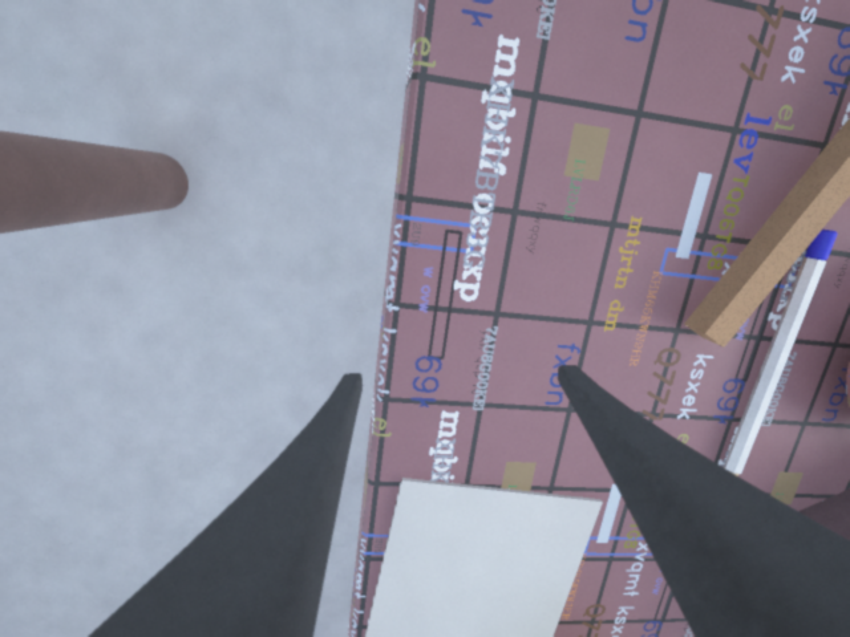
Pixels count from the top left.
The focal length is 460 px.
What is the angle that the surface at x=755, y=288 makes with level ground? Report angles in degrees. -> 0°.
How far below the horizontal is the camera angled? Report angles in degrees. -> 72°.
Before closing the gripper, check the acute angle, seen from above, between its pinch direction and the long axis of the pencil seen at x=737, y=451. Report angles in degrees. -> 78°.
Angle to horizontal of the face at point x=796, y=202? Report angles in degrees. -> 90°.
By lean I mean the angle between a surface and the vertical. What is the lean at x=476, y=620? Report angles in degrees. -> 90°.
